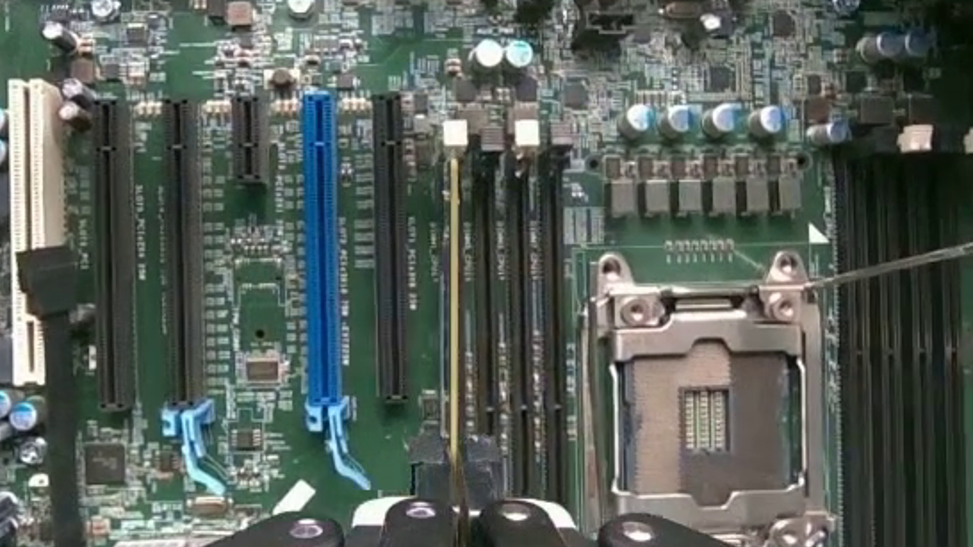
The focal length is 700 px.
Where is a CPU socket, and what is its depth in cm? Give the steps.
Pixel: (704, 403)
Edge pixels: (589, 408), (824, 405)
Size in the image = √((824 − 589)² + (408 − 405)²) = 235 px
Actual size ≈ 7.5 cm
Distance from the camera = focal length × actual size / size in the image = 700 × 7.5 / 235 = 22.3 cm
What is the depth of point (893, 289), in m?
0.22
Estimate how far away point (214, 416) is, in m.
0.21
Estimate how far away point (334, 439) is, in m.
0.20
